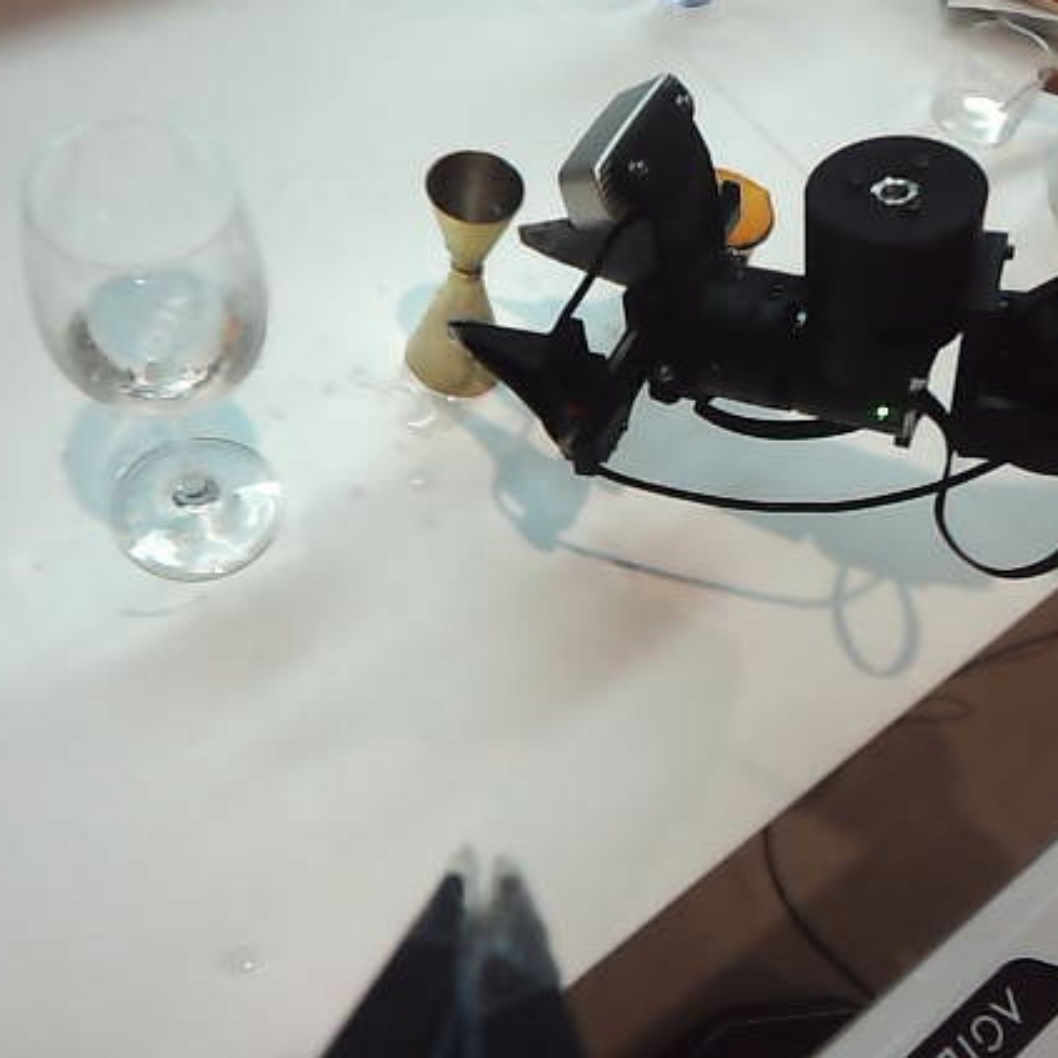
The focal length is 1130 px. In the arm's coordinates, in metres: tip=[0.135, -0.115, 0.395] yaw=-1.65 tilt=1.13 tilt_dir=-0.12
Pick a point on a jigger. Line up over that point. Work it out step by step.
Jigger: pixel (476, 191)
Going straight down, the gripper lands: below the picture
Offset right in the picture ≈ -0.020 m
Offset up in the picture ≈ 0.362 m
Picture right, in the arm's axes = (cos(yaw), sin(yaw)) = (cos(-1.65), sin(-1.65)) = (-0.079, -0.997)
Picture up, in the arm's axes = (-sin(yaw), cos(yaw)) = (0.997, -0.079)
Move = offset right × picture right + offset up × picture up = -0.020 × (-0.079, -0.997) + 0.362 × (0.997, -0.079) = (0.362, -0.009) m
Target = tip + move = (0.135, -0.115) + (0.362, -0.009) = (0.497, -0.124) m
Distance to move = √(0.362² + (-0.009)²) = 0.362 m
Lined up to begin with (within 0.02 m)? 0.362 ≥ 0.02, so no
